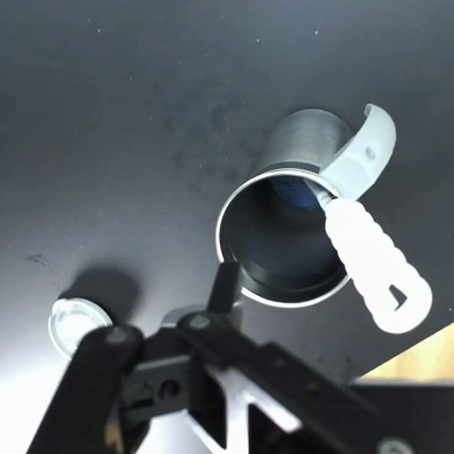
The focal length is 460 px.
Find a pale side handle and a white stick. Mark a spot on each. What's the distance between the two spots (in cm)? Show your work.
Pale side handle: pixel (360, 161), depth ~ 25.6 cm
White stick: pixel (380, 268), depth ~ 17.1 cm
Difference across the image ~ 5.3 cm
Depth difference = 25.6 - 17.1 = 8.5 cm
Straight-line distance = sqrt(difference across the image**2 + depth difference**2) = sqrt(5.3**2 + 8.5**2) = 10.0 cm
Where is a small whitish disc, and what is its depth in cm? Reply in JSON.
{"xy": [76, 324], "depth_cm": 57.2}
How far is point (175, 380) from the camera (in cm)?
11.4
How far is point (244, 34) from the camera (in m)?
0.443
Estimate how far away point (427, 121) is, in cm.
45.3
